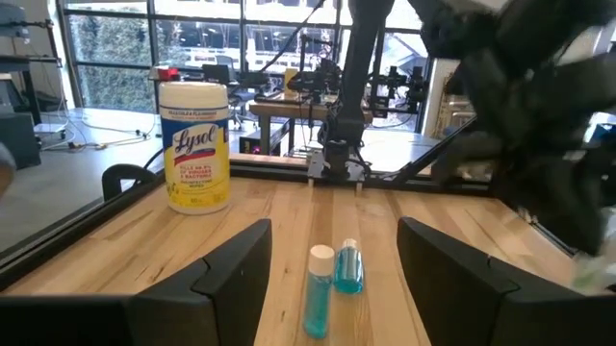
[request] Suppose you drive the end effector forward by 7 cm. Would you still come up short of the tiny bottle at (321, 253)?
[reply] Yes.
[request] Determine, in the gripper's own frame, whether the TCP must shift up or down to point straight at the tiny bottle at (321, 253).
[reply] Down.
